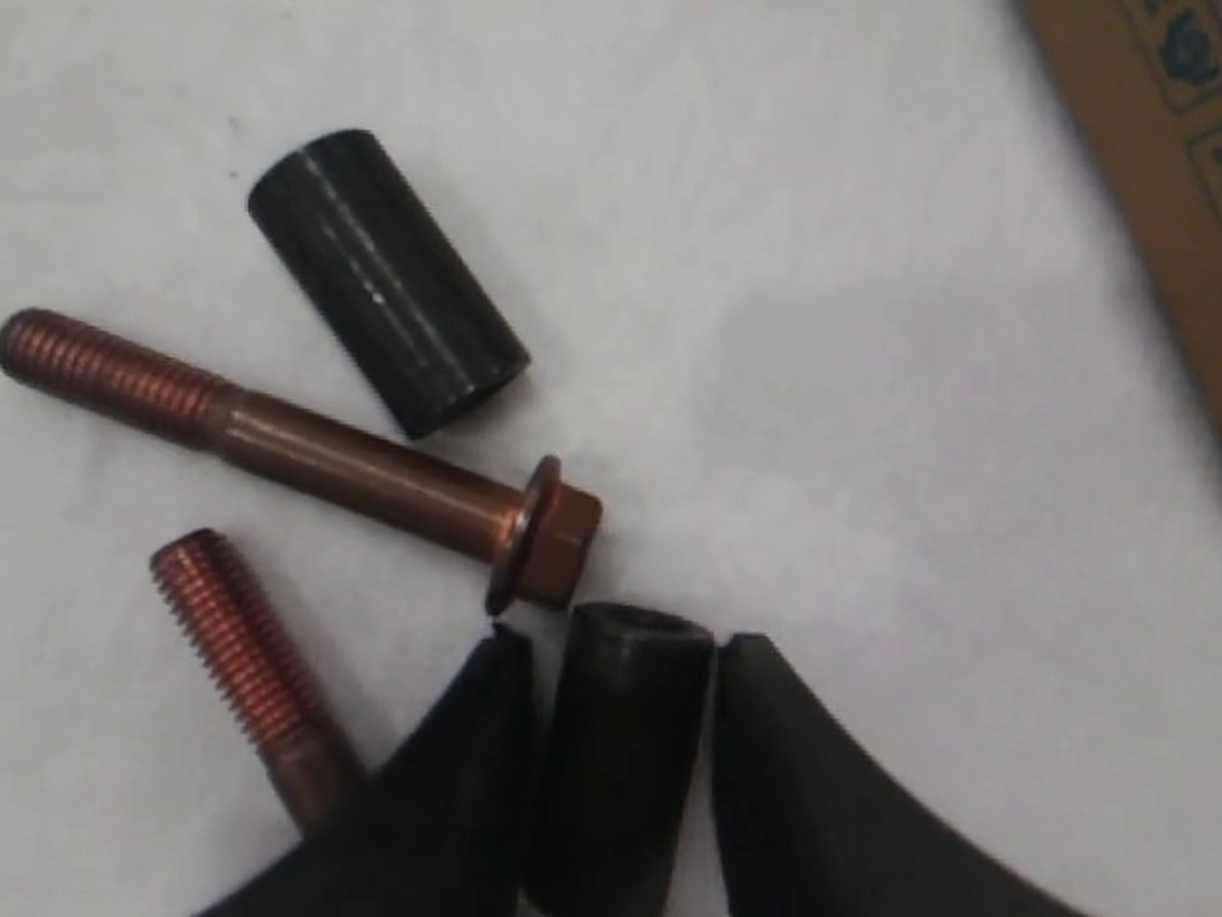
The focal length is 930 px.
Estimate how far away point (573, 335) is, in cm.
12.3
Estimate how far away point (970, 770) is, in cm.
12.7
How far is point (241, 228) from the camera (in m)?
0.119
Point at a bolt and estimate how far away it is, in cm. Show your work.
Location: (308, 446)
Edge pixels: (110, 332), (582, 565)
Apparent span = √((582 − 110)² + (565 − 332)²) = 526 px
Real span ≈ 6.3 cm
Distance = focal length × real span ÷ apparent span = 930 × 6.3 ÷ 526 = 11.1 cm
